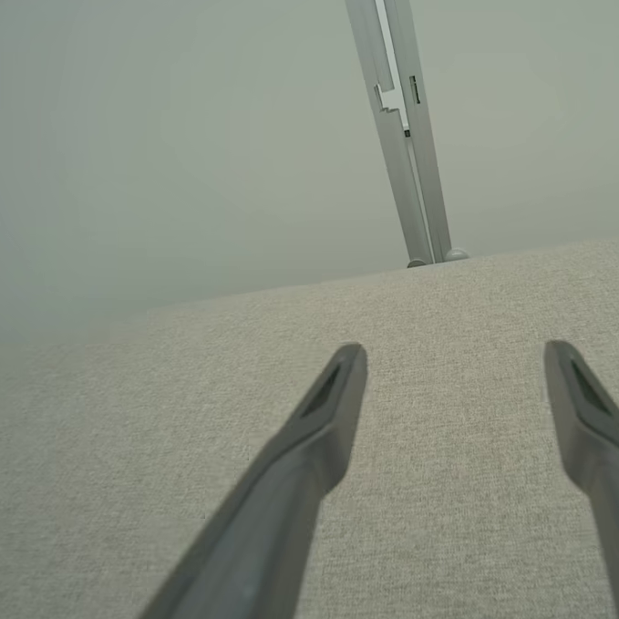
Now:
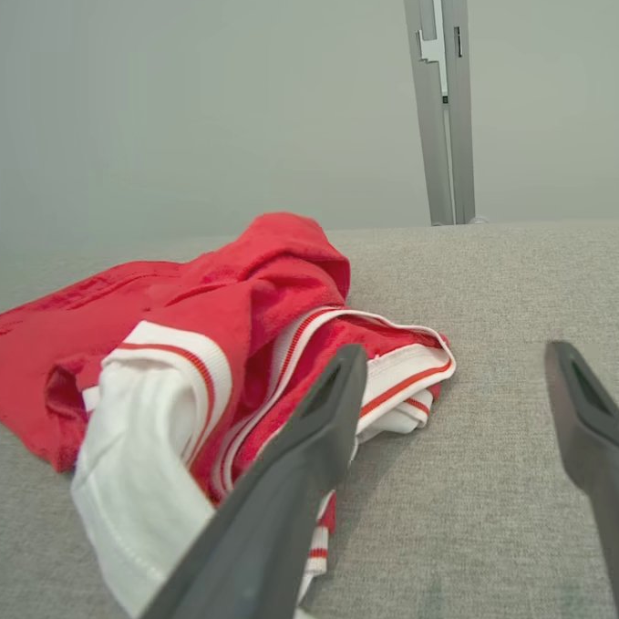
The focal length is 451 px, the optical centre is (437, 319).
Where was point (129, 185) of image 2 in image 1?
[115, 255]
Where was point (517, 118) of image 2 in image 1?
[480, 153]
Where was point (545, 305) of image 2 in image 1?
[513, 340]
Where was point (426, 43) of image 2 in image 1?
[384, 93]
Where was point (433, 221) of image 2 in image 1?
[411, 259]
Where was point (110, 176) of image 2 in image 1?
[95, 248]
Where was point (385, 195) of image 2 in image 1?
[363, 238]
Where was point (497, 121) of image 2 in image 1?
[461, 158]
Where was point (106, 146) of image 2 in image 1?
[89, 220]
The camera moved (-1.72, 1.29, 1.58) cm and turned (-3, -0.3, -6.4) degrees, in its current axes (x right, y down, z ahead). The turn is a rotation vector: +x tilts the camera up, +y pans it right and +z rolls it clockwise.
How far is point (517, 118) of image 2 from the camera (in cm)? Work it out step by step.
Match in image 1: (480, 153)
Lens distortion: small
Corrected for the turn = (480, 153) rotated by (3, 0.3, 6.4) degrees = (503, 132)
Shift in x = 503 - 517 = -14 px
Pixels from centre = 503 - 437 = 66 px
Depth = (focal length · move right - pixels from centre · move ahead) / shift = (451 · (-1.72) - 66 · 1.58) / (-14) = (-775.72 - 104.28) / (-14) = -880 / (-14) = 62.9 cm
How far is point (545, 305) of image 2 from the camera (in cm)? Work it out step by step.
Match in image 1: (513, 340)
Lens distortion: small
Corrected for the turn = (513, 340) rotated by (3, 0.3, 6.4) degrees = (514, 325)
Shift in x = 514 - 545 = -31 px
Pixels from centre = 514 - 437 = 77 px
Depth = (focal length · move right - pixels from centre · move ahead) / shift = (451 · (-1.72) - 77 · 1.58) / (-31) = (-775.72 - 121.66) / (-31) = -897.38 / (-31) = 28.9 cm
